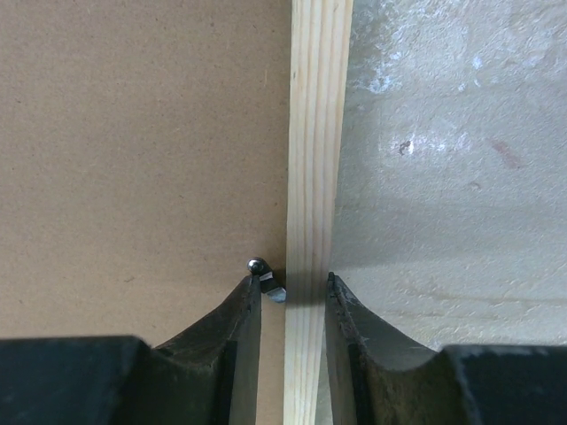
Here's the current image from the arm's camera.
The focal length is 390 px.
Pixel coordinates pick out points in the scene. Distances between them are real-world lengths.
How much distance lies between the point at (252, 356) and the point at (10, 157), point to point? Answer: Close to 11.0 centimetres.
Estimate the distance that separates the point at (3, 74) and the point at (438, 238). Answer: About 16.0 centimetres.
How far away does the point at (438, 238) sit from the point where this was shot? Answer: Close to 14.9 centimetres.
